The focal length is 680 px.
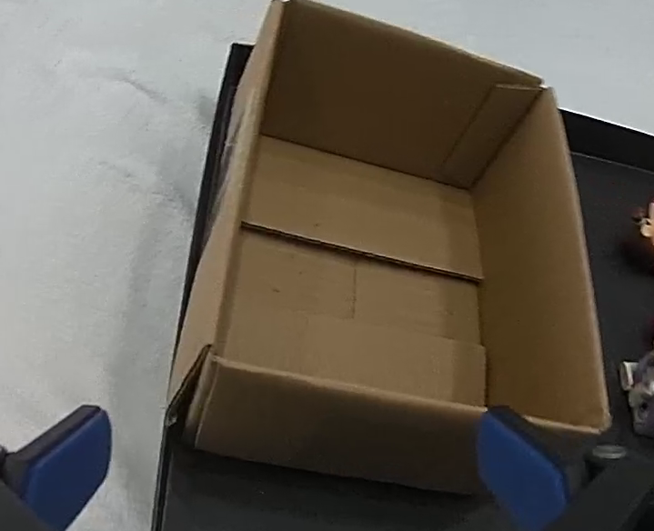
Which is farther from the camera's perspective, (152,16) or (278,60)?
(152,16)

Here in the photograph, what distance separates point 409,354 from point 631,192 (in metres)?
0.253

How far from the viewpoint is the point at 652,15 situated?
672 millimetres

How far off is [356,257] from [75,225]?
0.156 metres

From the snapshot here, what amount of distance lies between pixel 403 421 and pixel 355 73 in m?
0.203

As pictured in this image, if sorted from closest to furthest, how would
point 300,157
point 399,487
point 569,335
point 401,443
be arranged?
1. point 401,443
2. point 569,335
3. point 399,487
4. point 300,157

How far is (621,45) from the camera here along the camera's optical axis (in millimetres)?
611

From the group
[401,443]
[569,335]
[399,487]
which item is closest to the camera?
[401,443]

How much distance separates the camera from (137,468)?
292 mm

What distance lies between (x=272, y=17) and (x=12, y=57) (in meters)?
0.219

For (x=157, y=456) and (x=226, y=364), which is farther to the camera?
(x=157, y=456)

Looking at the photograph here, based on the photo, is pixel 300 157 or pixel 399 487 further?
pixel 300 157

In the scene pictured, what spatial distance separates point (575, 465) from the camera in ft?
0.351

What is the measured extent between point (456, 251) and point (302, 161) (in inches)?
4.10

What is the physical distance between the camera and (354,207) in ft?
1.273

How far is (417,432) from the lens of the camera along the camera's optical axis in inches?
9.57

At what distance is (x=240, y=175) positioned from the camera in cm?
26.1

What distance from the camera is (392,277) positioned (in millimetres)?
371

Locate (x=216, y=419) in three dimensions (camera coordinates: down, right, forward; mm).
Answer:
(57, -41, 246)

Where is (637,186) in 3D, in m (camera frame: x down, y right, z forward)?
(-0.060, 0.240, 0.483)

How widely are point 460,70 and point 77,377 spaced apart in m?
0.255

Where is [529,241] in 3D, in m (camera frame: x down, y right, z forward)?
(-0.012, 0.104, 0.338)

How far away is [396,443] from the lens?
25.3 centimetres
